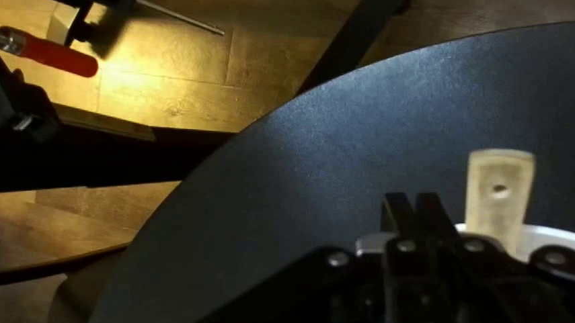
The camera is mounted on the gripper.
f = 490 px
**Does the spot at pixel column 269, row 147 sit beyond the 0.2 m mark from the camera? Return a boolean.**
True

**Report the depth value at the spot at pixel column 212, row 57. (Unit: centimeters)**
About 139.3 cm

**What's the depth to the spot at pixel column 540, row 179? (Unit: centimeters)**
About 36.7 cm

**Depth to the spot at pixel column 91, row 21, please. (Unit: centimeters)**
About 158.7 cm

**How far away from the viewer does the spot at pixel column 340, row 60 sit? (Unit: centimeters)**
About 121.1 cm

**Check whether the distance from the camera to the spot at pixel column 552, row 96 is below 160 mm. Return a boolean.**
False

